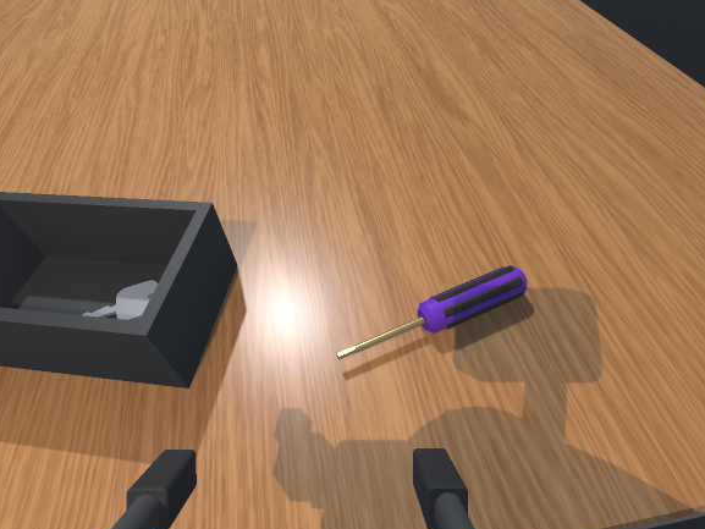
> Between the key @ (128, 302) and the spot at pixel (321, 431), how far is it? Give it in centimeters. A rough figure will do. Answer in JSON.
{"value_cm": 15}
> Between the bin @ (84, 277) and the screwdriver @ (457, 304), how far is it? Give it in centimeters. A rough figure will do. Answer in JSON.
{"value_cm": 24}
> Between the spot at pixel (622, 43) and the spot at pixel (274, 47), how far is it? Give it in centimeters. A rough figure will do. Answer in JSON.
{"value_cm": 38}
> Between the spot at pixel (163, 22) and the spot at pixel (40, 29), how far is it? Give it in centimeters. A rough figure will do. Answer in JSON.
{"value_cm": 17}
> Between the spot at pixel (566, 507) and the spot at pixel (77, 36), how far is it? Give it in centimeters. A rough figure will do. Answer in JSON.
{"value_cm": 72}
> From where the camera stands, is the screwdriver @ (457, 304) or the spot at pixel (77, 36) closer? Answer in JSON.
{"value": "screwdriver @ (457, 304)"}
